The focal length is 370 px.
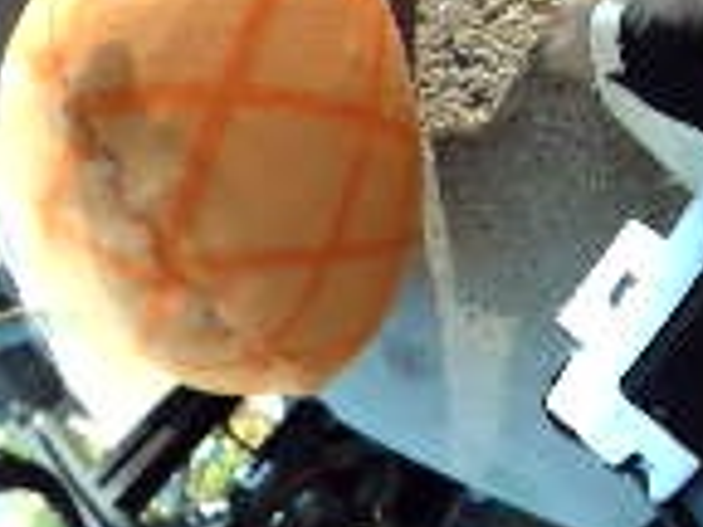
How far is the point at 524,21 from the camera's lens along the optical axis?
0.07 m

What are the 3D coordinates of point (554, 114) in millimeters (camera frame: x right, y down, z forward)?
(44, -35, 74)

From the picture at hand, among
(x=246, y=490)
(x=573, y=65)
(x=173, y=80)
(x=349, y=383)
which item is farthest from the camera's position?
(x=246, y=490)

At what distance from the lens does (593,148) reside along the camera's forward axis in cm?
7.1

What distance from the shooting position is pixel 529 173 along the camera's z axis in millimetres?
84

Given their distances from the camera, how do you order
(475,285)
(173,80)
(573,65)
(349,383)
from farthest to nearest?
1. (349,383)
2. (475,285)
3. (573,65)
4. (173,80)

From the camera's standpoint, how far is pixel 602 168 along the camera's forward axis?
0.07m

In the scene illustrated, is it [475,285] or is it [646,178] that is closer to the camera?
[646,178]

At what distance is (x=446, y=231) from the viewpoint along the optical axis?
0.11m

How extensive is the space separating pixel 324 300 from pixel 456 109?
6.2cm

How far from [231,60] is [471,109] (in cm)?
6.5

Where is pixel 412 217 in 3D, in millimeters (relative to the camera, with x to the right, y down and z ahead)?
(11, -9, 72)

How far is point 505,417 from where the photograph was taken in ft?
0.45

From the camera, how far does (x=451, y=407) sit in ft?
0.51

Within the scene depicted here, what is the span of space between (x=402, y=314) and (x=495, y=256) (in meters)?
0.05

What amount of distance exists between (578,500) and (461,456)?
6.8 centimetres

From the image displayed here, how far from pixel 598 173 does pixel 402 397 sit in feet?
0.46

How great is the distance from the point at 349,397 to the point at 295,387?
0.14m

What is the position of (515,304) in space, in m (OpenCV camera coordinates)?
(0.050, 0.012, 0.107)

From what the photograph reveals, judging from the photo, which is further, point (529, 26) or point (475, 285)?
point (475, 285)

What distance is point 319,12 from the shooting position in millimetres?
41

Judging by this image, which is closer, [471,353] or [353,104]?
[353,104]

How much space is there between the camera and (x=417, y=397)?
16.7 cm
